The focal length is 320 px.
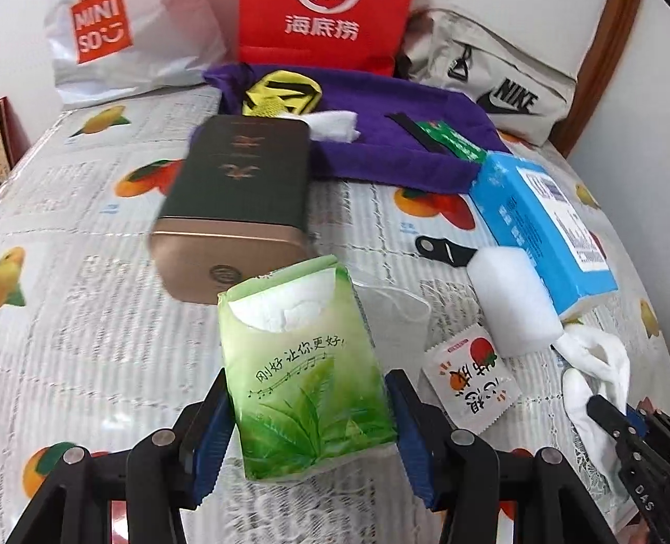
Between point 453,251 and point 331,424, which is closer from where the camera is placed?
point 331,424

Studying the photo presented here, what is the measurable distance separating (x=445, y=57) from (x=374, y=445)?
514mm

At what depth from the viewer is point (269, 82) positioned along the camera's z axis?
1.066 ft

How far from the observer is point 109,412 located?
12.9 cm

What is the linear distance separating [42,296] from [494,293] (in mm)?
324

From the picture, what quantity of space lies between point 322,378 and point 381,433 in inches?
1.10

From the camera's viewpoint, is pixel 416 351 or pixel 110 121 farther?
pixel 110 121

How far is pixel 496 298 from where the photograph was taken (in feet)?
0.680

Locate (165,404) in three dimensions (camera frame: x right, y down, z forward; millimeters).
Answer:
(-89, 69, 141)

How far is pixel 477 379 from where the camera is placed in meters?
0.182

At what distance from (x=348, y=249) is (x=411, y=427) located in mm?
158

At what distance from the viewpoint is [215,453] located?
0.076 m

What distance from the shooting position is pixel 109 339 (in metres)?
0.153

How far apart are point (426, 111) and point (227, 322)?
422mm

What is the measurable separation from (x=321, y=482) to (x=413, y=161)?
0.251 metres

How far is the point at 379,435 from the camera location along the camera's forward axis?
0.096 m

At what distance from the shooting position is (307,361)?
0.328 ft

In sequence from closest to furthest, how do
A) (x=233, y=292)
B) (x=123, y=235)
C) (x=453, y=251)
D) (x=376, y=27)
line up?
1. (x=233, y=292)
2. (x=123, y=235)
3. (x=453, y=251)
4. (x=376, y=27)

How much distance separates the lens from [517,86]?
393 mm

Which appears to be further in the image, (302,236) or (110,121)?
(110,121)

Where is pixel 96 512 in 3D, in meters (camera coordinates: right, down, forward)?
(-0.056, 0.056, 0.043)

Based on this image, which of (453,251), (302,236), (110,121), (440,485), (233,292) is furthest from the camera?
(110,121)

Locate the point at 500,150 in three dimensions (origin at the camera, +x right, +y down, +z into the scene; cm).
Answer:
(20.6, -15.2, 33.8)
